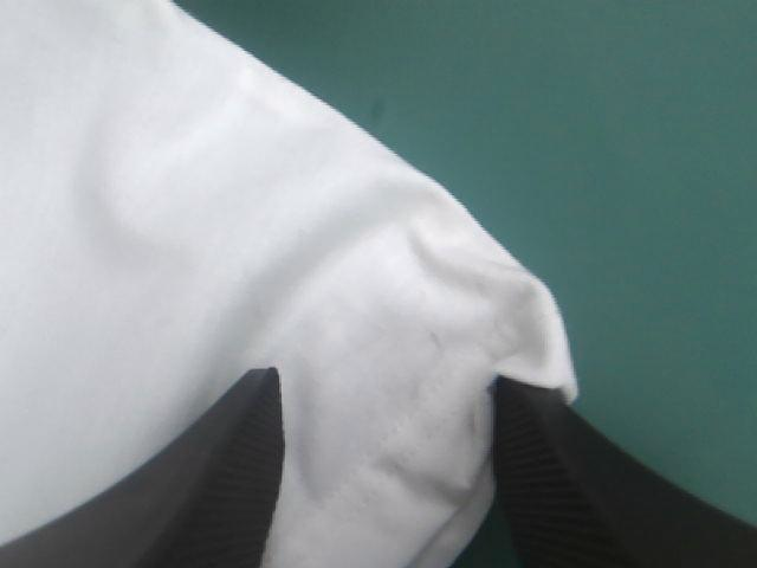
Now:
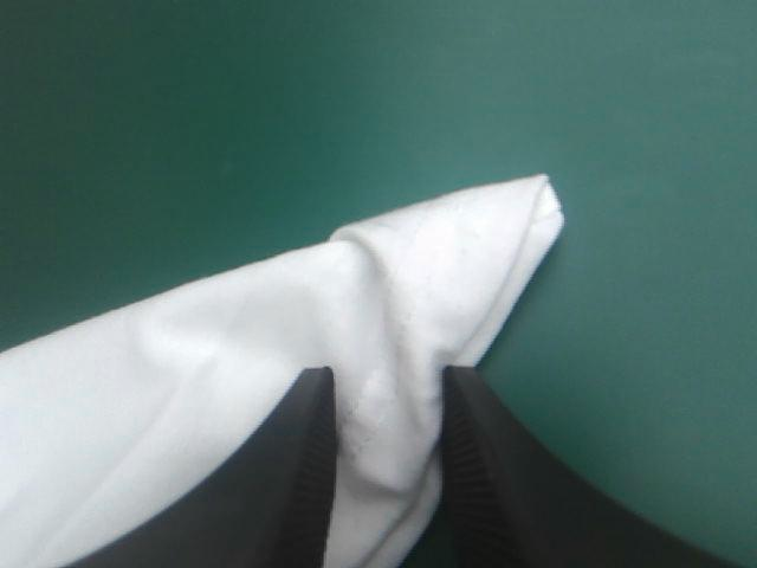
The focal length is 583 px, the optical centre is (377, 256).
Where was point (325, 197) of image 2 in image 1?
[501, 170]
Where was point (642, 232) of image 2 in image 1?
out of view
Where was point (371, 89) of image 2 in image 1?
[562, 54]
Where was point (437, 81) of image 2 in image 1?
[638, 59]
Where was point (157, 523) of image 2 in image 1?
on the gripper
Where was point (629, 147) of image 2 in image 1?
out of view
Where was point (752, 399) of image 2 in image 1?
out of view
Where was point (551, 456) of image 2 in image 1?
on the gripper
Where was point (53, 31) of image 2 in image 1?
out of view
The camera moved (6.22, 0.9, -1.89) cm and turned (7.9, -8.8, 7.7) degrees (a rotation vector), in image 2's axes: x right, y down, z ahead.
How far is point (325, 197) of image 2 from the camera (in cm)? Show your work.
Same point in image 1: (501, 170)
Lens distortion: small
Corrected for the turn = (501, 170) rotated by (-7.9, 8.8, -7.7) degrees = (588, 226)
Parallax in x = 588 - 325 = 263 px
Pixels from centre = 588 - 377 = 211 px
Depth = (focal length * move right - pixels from centre * move ahead) / parallax = (583 * 6.22 - 211 * (-1.89)) / 263 = (3626.26 - (-398.79)) / 263 = 4025.05 / 263 = 15.3 cm
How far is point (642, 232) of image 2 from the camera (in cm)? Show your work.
Same point in image 1: out of view, so can't triangulate
Estimated depth: about 13.2 cm
